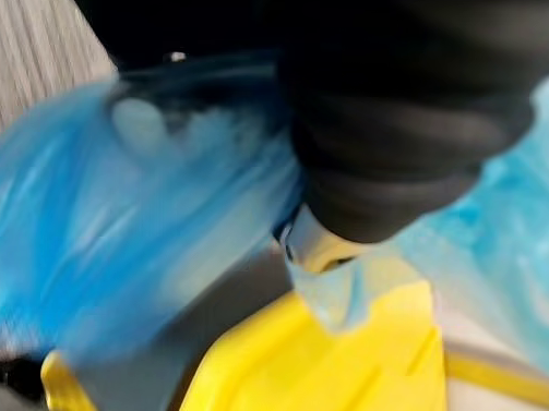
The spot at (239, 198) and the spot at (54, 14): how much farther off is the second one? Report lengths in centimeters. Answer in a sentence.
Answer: Behind the spot at (239, 198), at a greater camera distance, sits the spot at (54, 14), by 39.4cm.
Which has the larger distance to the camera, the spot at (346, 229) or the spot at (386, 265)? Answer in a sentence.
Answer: Checking the spot at (346, 229) against the spot at (386, 265), the farther from the camera turns out to be the spot at (386, 265).
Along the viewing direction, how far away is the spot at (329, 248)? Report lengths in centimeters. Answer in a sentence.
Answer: The spot at (329, 248) lies at roughly 9.5cm from the camera.
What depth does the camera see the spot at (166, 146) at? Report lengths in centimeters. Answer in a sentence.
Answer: From the lens, the spot at (166, 146) is about 9.4cm away.
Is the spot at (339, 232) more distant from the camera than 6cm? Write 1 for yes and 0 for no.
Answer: 1
